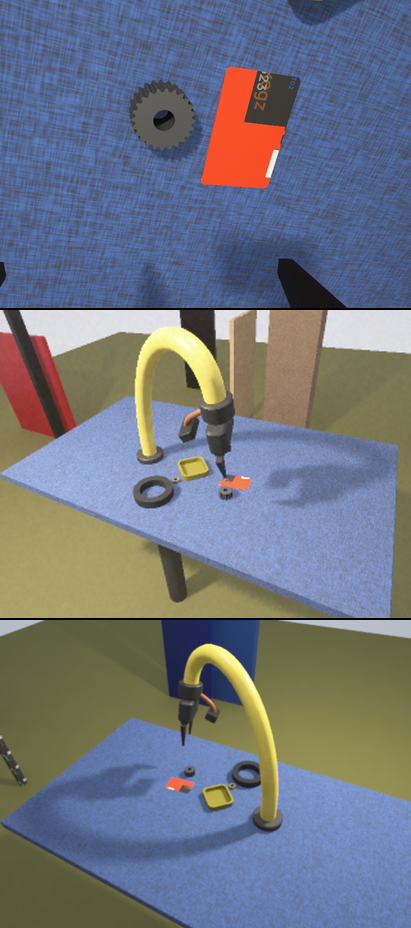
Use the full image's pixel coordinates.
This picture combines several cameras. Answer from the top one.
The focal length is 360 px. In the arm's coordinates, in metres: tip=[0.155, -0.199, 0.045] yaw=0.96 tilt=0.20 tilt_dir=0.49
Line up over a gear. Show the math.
Gear: pixel (166, 125)
Where the gripper would land: (121, 126)
Offset right in the picture ~ 0.026 m
Offset up in the picture ~ 0.005 m
Picture right, in the arm's axes = (cos(yaw), sin(yaw)) = (cos(0.96), sin(0.96)) = (0.574, 0.819)
Picture up, in the arm's axes = (-sin(yaw), cos(yaw)) = (-0.819, 0.574)
Move = offset right * picture right + offset up * picture up = 0.026 * (0.574, 0.819) + 0.005 * (-0.819, 0.574) = (0.011, 0.024) m
Goal = tip + move = (0.155, -0.199) + (0.011, 0.024) = (0.166, -0.175) m
Length of the move = sqrt(0.011**2 + 0.024**2) = 0.026 m
Already lined up (within 0.02 m)? 0.026 >= 0.02, so no
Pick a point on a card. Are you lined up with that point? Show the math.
Card: pixel (249, 127)
Where the gripper would land: (121, 126)
Offset right in the picture ~ 0.086 m
Offset up in the picture ~ -0.007 m
Picture right, in the arm's axes = (cos(yaw), sin(yaw)) = (cos(0.96), sin(0.96)) = (0.574, 0.819)
Picture up, in the arm's axes = (-sin(yaw), cos(yaw)) = (-0.819, 0.574)
Move = offset right * picture right + offset up * picture up = 0.086 * (0.574, 0.819) + (-0.007) * (-0.819, 0.574) = (0.055, 0.066) m
Goal = tip + move = (0.155, -0.199) + (0.055, 0.066) = (0.210, -0.133) m
Length of the move = sqrt(0.055**2 + 0.066**2) = 0.086 m
Lined up (within 0.02 m)? 0.086 >= 0.02, so no
